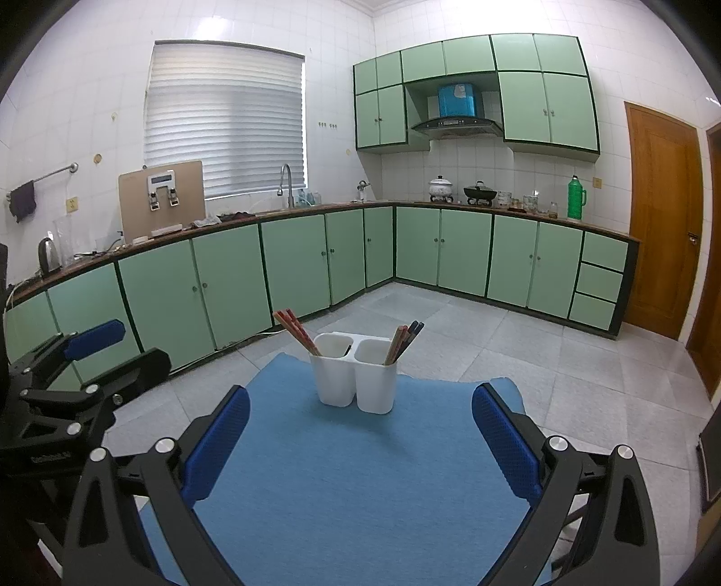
Input: Does the white two-compartment holder at (344, 373) have a width larger than 0.09m? (yes/no)
Output: Yes
Input: Looking at this photo, what's the depth of the white two-compartment holder at (344, 373)?
Output: About 0.446m
